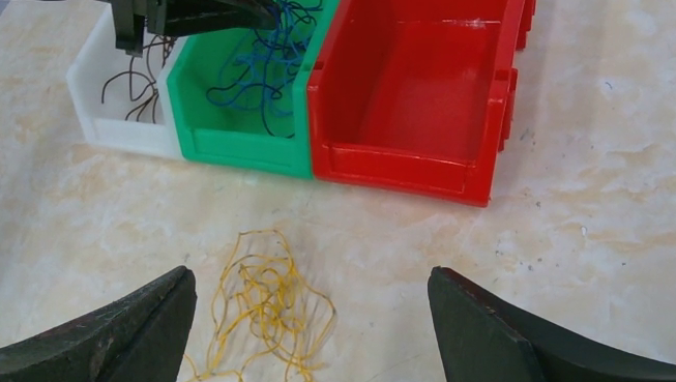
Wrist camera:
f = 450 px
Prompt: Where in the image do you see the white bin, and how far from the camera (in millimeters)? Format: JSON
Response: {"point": [109, 127], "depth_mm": 397}

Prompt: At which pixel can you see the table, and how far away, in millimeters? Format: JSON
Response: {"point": [383, 261], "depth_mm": 307}

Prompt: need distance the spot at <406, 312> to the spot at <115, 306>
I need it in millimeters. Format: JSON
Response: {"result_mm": 216}

